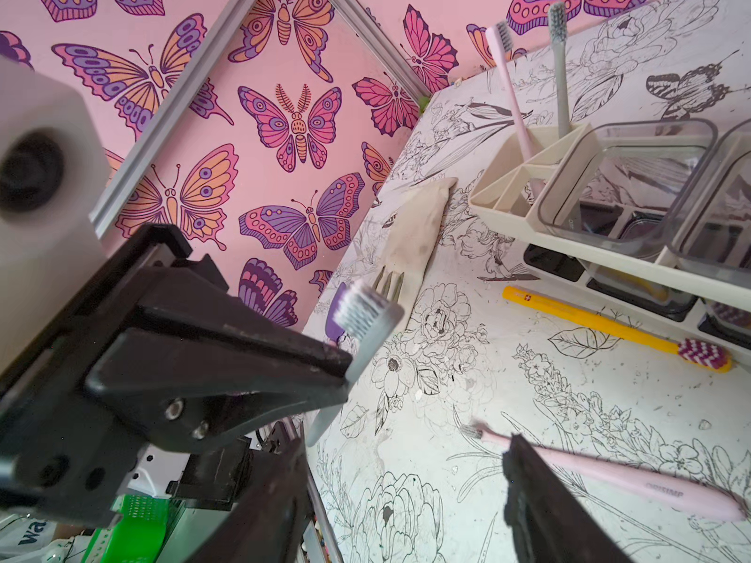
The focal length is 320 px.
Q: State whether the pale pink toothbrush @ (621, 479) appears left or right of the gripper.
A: right
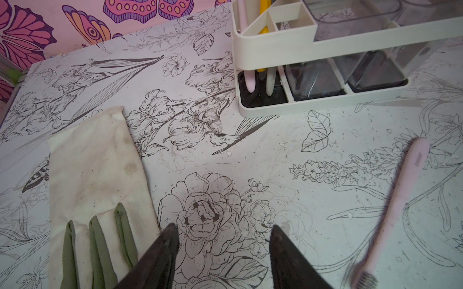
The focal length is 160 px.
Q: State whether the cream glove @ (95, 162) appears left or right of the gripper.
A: left
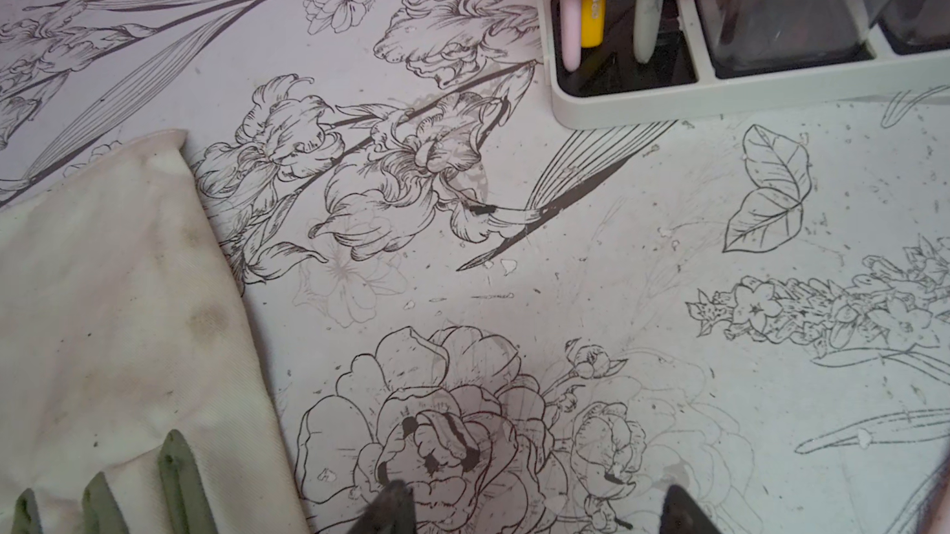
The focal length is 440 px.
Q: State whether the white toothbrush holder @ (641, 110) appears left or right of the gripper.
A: right
